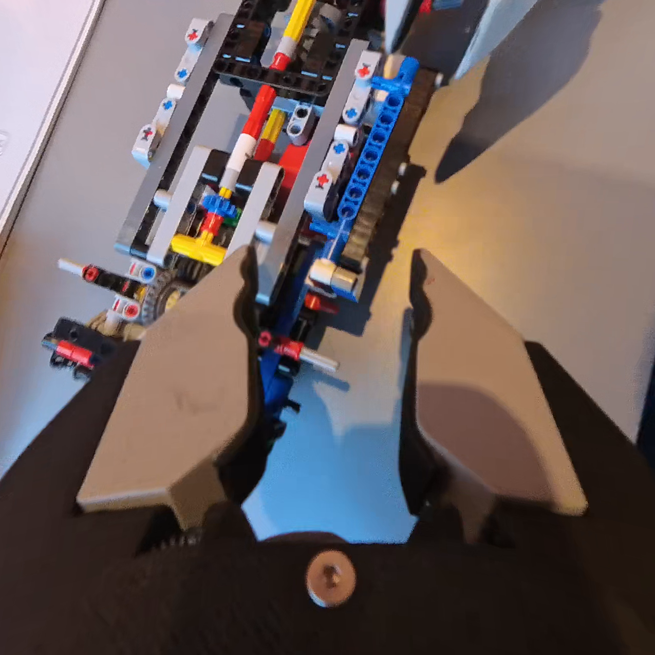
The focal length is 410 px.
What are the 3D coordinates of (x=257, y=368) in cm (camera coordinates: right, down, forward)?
(-1.5, 0.8, 8.7)

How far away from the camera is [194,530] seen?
0.231 feet

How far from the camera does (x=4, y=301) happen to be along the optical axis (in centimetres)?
25.8

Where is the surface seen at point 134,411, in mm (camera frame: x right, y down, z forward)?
(-35, 15, 78)

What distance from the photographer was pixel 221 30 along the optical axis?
177mm

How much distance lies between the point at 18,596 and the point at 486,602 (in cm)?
5.7

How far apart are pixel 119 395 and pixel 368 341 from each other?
151 mm

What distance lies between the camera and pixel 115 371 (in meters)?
0.086

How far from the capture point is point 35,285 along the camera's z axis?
0.256 meters

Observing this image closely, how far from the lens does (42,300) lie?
10.01 inches

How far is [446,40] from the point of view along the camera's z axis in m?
0.211

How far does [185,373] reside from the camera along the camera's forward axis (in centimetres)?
8.5

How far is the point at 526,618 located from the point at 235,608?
1.30 inches

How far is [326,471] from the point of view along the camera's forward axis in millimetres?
220

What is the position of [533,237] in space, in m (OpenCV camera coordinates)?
(0.105, -0.048, 0.206)
